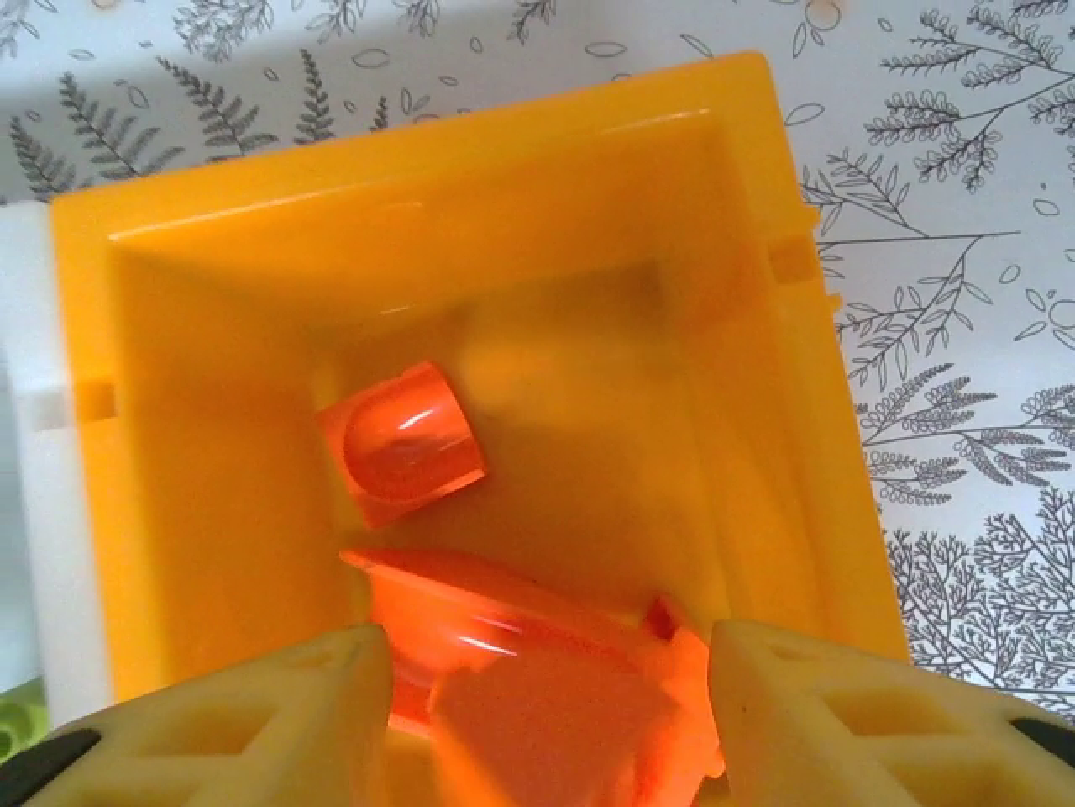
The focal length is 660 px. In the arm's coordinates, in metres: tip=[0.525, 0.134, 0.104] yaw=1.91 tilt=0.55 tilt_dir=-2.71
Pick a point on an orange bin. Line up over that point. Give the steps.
Orange bin: pixel (168, 422)
Spot straight below the gripper: (559, 601)
Offset right in the picture ≈ -0.064 m
Offset up in the picture ≈ 0.035 m
Picture right, in the arm's axes = (cos(yaw), sin(yaw)) = (cos(1.91), sin(1.91)) = (-0.333, 0.943)
Picture up, in the arm's axes = (-sin(yaw), cos(yaw)) = (-0.943, -0.333)
Move = offset right × picture right + offset up × picture up = -0.064 × (-0.333, 0.943) + 0.035 × (-0.943, -0.333) = (-0.012, -0.072) m
New position = tip + move = (0.525, 0.134) + (-0.012, -0.072) = (0.513, 0.062) m
Length of the move = √((-0.012)² + (-0.072)²) = 0.073 m
Lined up before the move (within 0.02 m)? 0.073 ≥ 0.02, so no
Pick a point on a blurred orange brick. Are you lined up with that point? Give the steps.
Blurred orange brick: pixel (555, 706)
Spot straight below the gripper: (559, 601)
Offset right in the picture ≈ 0.000 m
Offset up in the picture ≈ -0.016 m
Picture right, in the arm's axes = (cos(yaw), sin(yaw)) = (cos(1.91), sin(1.91)) = (-0.333, 0.943)
Picture up, in the arm's axes = (-sin(yaw), cos(yaw)) = (-0.943, -0.333)
Move = offset right × picture right + offset up × picture up = 0.000 × (-0.333, 0.943) + (-0.016) × (-0.943, -0.333) = (0.015, 0.005) m
New position = tip + move = (0.525, 0.134) + (0.015, 0.005) = (0.540, 0.139) m
Length of the move = √(0.015² + 0.005²) = 0.016 m
Lined up (within 0.02 m)? 0.016 < 0.02, so yes
